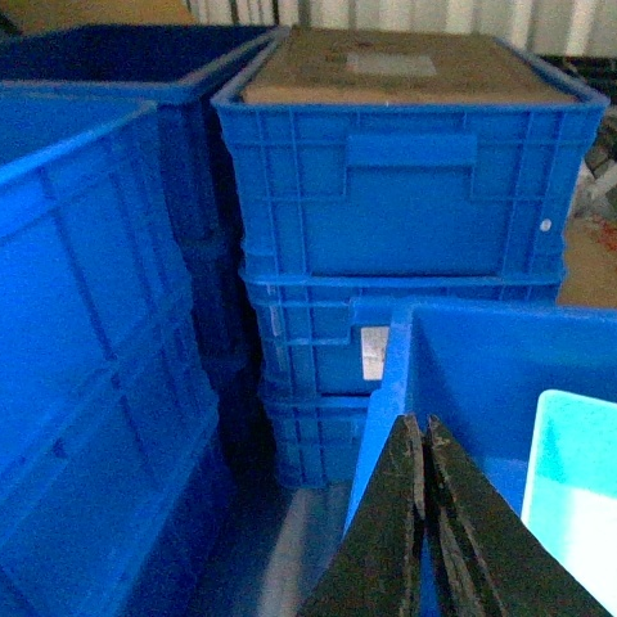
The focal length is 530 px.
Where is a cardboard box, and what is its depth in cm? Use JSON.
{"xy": [320, 64], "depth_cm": 54.8}
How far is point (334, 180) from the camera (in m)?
0.446
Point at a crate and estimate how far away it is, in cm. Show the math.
Pixel: (354, 189)
Edges: (233, 162), (579, 165)
Size in pixels = √((579 − 233)² + (165 − 162)²) = 346 px
Actual size ≈ 29.5 cm
Depth = focal length × actual size / size in pixels = 530 × 29.5 / 346 = 45.2 cm
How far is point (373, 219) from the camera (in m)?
0.466
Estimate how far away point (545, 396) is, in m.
0.417
